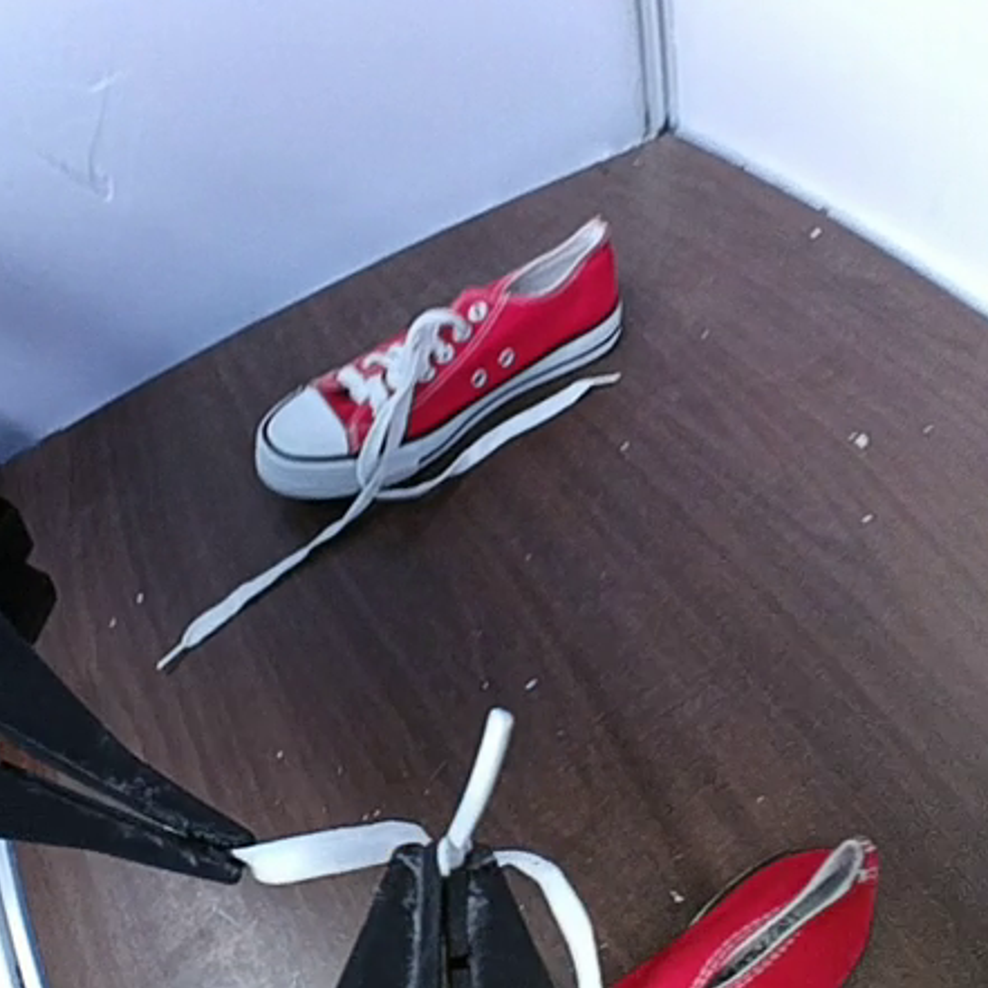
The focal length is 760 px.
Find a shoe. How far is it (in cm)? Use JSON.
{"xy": [379, 417], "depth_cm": 41.0}
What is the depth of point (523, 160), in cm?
66.5
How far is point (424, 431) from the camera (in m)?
0.425
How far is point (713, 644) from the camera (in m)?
0.340
